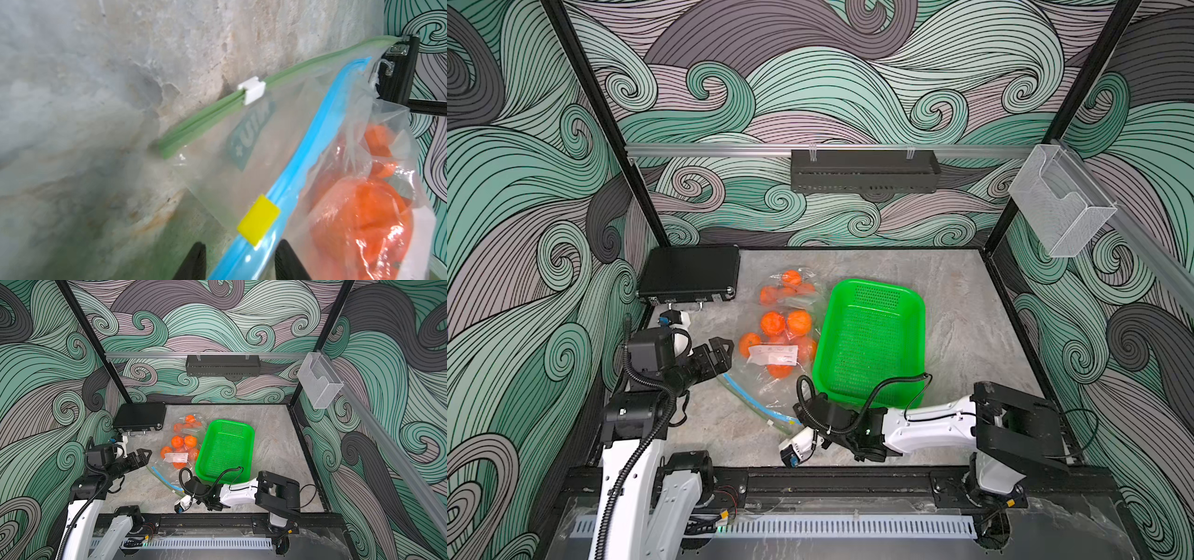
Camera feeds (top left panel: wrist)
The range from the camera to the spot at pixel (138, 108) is 9.8 cm.
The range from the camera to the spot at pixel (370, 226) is 14.2 cm.
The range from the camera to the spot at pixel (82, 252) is 9.5 cm.
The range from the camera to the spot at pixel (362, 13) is 29.9 cm.
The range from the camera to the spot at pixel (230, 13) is 12.2 cm.
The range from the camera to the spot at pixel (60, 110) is 7.8 cm.
